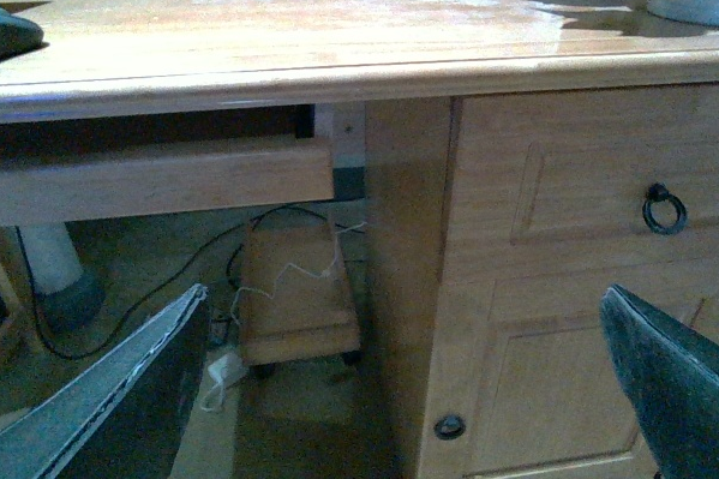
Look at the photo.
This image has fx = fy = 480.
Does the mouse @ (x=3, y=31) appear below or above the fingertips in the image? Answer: above
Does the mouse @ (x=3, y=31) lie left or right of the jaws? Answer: left
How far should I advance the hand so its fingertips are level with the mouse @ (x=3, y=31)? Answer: 29.5 centimetres
